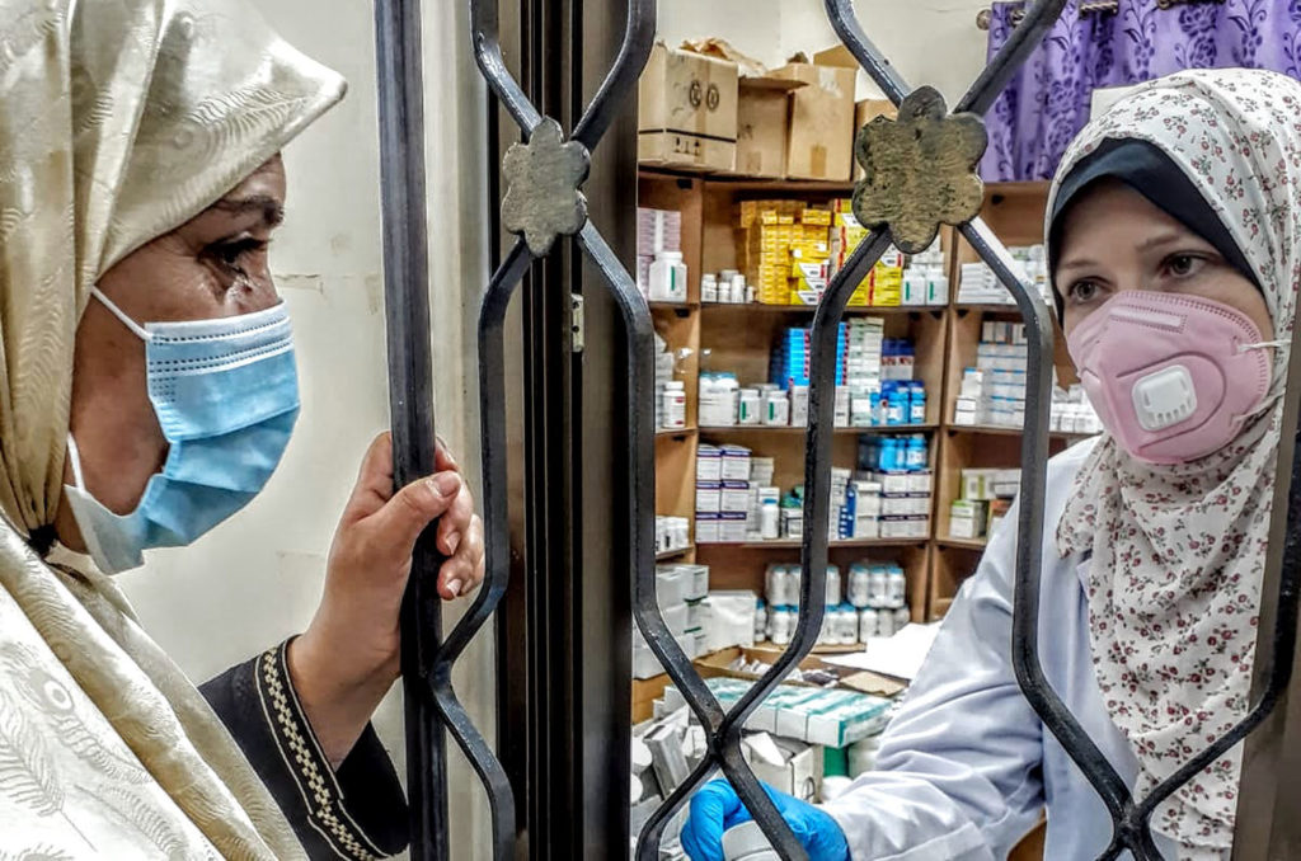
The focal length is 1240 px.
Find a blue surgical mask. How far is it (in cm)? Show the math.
Location: (201, 429)
Endpoints: (114, 573), (278, 305)
Size in the image = sqrt((278 - 114)**2 + (573 - 305)**2) = 314 px
Physical size ~ 15.0 cm
Depth = focal length * physical size / size in the image = 1240 * 15.0 / 314 = 59.2 cm
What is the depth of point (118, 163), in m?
0.545
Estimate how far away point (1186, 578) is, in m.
0.658
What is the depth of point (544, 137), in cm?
52.4
